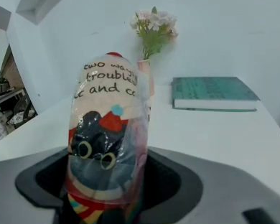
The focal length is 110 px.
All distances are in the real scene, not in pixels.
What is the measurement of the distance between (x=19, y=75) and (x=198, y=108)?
2413 mm

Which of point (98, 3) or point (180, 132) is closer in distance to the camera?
point (180, 132)

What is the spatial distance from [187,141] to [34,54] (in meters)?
1.06

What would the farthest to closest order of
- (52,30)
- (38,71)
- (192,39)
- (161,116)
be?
(38,71) → (52,30) → (192,39) → (161,116)

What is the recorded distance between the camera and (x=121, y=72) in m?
0.09

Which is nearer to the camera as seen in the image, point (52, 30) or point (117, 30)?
point (117, 30)

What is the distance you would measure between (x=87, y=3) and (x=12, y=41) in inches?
34.14

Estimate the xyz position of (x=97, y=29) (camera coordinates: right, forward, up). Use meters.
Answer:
(-0.176, 0.392, 0.389)

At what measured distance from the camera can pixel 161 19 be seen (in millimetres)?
234

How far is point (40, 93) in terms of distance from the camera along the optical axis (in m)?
0.62

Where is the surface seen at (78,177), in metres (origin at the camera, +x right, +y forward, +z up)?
(-0.043, 0.069, -0.052)

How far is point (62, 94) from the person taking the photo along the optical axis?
79.1cm

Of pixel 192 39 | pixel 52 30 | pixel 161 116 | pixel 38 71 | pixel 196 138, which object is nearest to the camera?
pixel 196 138

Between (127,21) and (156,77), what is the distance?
0.26m

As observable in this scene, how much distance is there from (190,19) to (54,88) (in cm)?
103.9

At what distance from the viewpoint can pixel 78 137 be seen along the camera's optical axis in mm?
74

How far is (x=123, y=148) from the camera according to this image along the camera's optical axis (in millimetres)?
80

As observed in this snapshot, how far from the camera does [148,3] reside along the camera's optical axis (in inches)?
11.48

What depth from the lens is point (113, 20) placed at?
1.165 feet

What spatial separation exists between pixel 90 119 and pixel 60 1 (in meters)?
0.78

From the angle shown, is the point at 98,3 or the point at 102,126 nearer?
the point at 102,126

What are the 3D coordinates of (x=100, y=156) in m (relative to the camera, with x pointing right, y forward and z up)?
(-0.027, 0.074, -0.034)

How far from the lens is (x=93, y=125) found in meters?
0.08
